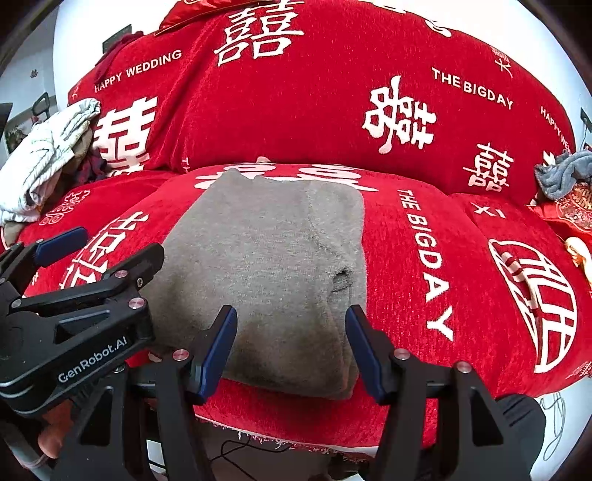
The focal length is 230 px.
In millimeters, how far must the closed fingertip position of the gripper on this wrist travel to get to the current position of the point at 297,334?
21

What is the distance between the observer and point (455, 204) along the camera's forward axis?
42.7cm

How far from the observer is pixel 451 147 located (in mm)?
438

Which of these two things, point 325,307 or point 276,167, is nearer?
point 325,307

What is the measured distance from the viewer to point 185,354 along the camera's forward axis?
7.4cm

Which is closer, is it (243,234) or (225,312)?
(225,312)

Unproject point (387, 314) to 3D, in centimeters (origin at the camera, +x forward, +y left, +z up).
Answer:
(19.6, -9.1, -5.9)

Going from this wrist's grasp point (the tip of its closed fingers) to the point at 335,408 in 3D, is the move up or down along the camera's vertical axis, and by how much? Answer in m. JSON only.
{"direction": "down", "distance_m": 0.094}

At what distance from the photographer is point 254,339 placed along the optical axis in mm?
144

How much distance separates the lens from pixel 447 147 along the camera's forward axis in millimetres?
439

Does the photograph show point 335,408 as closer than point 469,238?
Yes

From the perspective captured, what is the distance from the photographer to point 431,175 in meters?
0.491

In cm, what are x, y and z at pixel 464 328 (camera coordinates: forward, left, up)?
(17.5, -18.0, -7.8)

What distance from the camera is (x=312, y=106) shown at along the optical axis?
1.470ft

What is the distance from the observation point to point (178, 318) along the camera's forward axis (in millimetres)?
147

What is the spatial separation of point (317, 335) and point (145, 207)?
1.318 feet

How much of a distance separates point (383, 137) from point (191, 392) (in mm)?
563

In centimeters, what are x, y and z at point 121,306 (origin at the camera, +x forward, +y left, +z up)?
(6.8, 6.5, -2.1)

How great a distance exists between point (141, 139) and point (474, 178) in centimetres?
100.8

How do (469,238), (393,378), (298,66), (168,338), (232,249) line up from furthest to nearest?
(298,66) → (469,238) → (232,249) → (168,338) → (393,378)

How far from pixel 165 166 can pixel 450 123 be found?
0.829 metres

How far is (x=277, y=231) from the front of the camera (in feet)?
0.702

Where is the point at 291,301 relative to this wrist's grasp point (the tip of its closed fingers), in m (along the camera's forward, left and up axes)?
(0.028, 0.000, 0.002)

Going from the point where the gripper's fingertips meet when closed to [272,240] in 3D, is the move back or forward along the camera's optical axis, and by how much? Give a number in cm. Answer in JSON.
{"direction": "forward", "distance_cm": 7.6}

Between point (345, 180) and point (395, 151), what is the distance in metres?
0.171

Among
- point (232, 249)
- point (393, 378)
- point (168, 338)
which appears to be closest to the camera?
point (393, 378)

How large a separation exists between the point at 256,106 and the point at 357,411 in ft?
1.948
